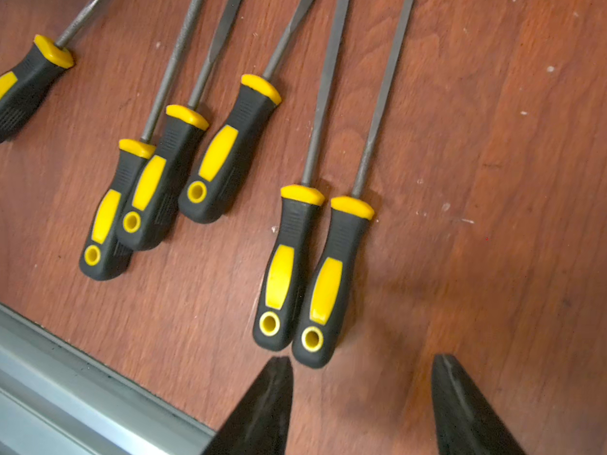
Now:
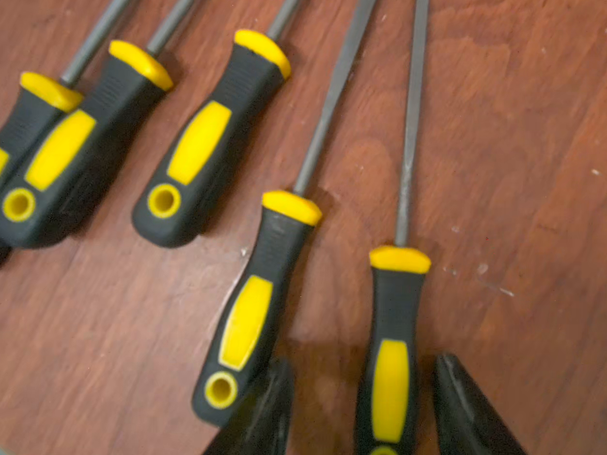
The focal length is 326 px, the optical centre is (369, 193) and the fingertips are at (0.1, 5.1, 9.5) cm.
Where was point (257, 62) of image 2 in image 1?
[256, 95]
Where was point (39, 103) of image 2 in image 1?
[132, 156]
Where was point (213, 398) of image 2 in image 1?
[265, 329]
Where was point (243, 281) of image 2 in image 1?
[275, 249]
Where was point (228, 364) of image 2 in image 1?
[272, 306]
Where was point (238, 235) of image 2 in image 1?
[267, 219]
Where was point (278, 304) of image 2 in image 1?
[300, 261]
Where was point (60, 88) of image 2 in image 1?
[142, 144]
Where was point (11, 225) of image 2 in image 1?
[129, 236]
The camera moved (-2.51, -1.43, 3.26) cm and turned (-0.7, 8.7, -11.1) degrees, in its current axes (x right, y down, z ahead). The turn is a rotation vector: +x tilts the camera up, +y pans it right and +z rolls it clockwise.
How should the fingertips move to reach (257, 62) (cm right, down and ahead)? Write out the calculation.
In image 1: (256, 95)
Lens distortion: small
With the camera's turn undone = (256, 95) rotated by (0.7, -8.7, 11.1) degrees = (220, 58)
Disparity in x = 220 − 257 = -37 px
Pixels from centre = 220 − 369 = -149 px
Depth = (focal length × move right − pixels from centre × move ahead) ÷ disparity = (326 × (-2.51) − (-149) × 3.26) ÷ (-37) = (-818.26 − (-485.74)) ÷ (-37) = -332.52 ÷ (-37) = 9.0 cm
Right of the camera ≈ -3.1 cm
Down from the camera ≈ -3.4 cm
From the fingertips = (right, down, depth) − fingertips = (-3.1, -3.4, 9.0) − (0.1, 5.1, 9.5) = (-3.2, -8.5, -0.5) cm
Would the fingertips close on that exact spot? no
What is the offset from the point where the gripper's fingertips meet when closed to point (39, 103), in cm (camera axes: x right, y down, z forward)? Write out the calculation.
In image 1: (132, 156)
Lens distortion: small
With the camera's turn undone = (132, 156) rotated by (0.7, -8.7, 11.1) degrees = (60, 90)
Disparity in x = 60 − 39 = 21 px
Pixels from centre = 60 − 369 = -309 px
Depth = (focal length × move right − pixels from centre × move ahead) ÷ disparity = (326 × (-2.51) − (-309) × 3.26) ÷ 21 = (-818.26 − (-1007.34)) ÷ 21 = 189.08 ÷ 21 = 9.0 cm
Right of the camera = (x − centre x) × depth ÷ focal length = (39 − 369) × 9.0 ÷ 326 = -9.1 cm
Down from the camera = (y − centre y) × depth ÷ focal length = (103 − 193) × 9.0 ÷ 326 = -2.5 cm
From the fingertips = (right, down, depth) − fingertips = (-9.1, -2.5, 9.0) − (0.1, 5.1, 9.5) = (-9.2, -7.6, -0.5) cm
Would the fingertips close on that exact spot? no
